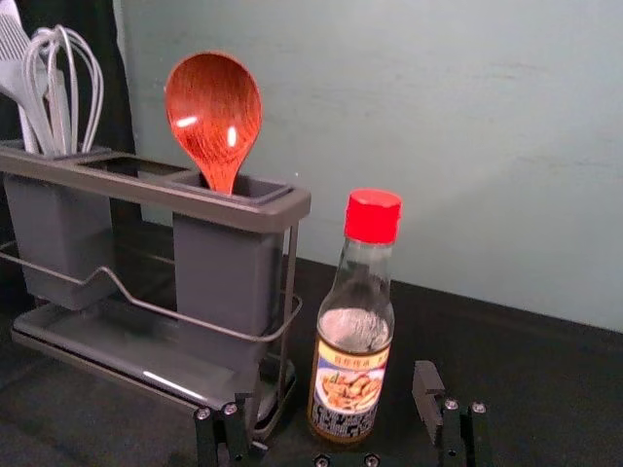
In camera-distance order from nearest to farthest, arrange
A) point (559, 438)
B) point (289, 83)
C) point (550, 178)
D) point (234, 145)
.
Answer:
point (234, 145) < point (559, 438) < point (550, 178) < point (289, 83)

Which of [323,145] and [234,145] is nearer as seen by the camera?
[234,145]

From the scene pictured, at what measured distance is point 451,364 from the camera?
1.154ft

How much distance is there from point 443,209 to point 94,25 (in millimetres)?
790

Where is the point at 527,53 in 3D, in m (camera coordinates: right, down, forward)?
(0.350, -0.293, 0.616)

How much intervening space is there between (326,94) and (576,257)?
55.4 centimetres

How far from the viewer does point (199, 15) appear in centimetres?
76.1

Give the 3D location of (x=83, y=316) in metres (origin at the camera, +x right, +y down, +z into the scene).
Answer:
(-0.196, 0.071, 0.327)

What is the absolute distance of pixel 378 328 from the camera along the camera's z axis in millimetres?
220

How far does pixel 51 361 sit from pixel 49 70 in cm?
21.9

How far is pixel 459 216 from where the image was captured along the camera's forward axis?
73.6cm

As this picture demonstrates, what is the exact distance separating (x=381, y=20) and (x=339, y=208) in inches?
14.03

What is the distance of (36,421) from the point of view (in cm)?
25.1

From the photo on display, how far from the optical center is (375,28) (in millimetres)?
673

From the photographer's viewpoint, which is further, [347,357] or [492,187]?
[492,187]

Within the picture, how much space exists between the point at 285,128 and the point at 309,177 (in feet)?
0.36

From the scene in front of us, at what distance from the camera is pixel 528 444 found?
10.97 inches

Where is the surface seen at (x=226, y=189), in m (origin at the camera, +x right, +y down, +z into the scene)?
(-0.054, -0.029, 0.244)

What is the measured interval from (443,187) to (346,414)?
0.58 m

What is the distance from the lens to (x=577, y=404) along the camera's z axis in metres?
0.32

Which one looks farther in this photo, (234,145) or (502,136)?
(502,136)

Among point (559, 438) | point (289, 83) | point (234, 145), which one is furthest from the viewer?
point (289, 83)

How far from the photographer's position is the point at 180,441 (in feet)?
0.82
